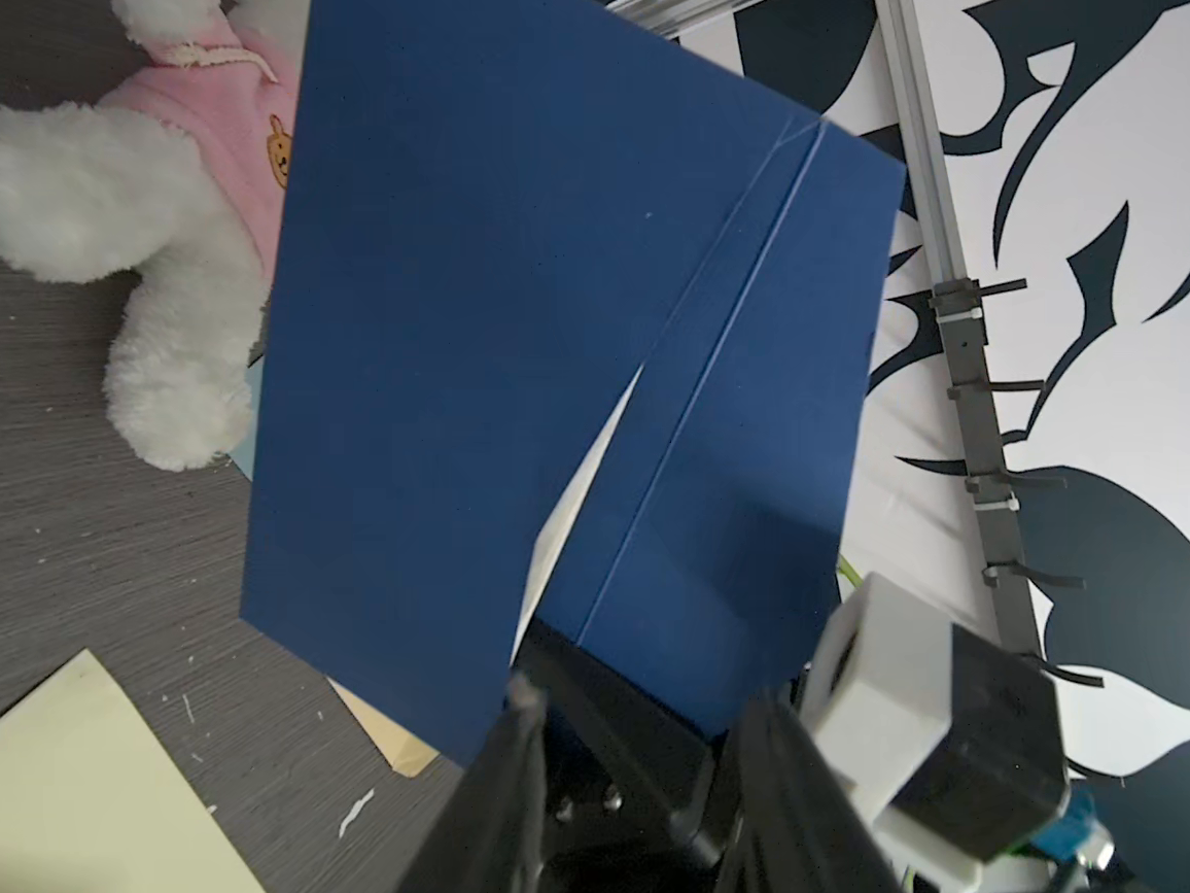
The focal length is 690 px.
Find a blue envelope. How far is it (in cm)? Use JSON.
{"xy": [579, 224], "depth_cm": 16.4}
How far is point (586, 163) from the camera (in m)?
0.16
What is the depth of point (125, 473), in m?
0.39
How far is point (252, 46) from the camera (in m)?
0.41
